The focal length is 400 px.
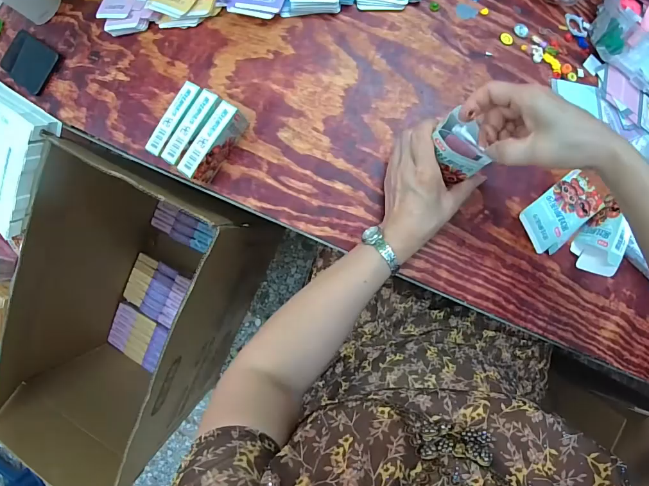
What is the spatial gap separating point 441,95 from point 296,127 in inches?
7.43

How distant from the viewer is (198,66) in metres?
0.48

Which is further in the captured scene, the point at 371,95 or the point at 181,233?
the point at 181,233

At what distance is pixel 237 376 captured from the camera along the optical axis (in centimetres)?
32.3

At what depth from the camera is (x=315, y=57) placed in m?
0.47

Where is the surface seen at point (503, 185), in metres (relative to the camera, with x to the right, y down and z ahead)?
(0.228, -0.074, 0.466)

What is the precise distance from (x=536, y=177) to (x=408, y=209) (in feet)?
0.69

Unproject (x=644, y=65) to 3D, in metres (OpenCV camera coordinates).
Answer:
(0.496, -0.286, 0.421)

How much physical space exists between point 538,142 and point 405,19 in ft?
0.99

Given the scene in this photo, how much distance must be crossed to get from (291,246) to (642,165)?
94.7 cm

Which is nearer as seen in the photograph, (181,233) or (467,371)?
(467,371)

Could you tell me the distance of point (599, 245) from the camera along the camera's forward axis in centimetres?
41.4

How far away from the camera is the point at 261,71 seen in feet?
1.56

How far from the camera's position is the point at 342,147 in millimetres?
471

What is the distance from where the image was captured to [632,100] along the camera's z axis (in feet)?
1.49

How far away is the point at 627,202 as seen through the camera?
25.5 centimetres

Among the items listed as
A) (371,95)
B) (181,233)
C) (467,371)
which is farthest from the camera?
(181,233)

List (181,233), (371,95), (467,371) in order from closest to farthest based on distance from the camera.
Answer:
(467,371)
(371,95)
(181,233)

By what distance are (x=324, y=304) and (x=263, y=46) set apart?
1.129ft

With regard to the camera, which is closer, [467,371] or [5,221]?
[467,371]

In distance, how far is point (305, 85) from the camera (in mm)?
471

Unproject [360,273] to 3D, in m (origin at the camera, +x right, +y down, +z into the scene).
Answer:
(0.035, 0.030, 0.384)

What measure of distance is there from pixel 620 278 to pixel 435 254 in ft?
0.99
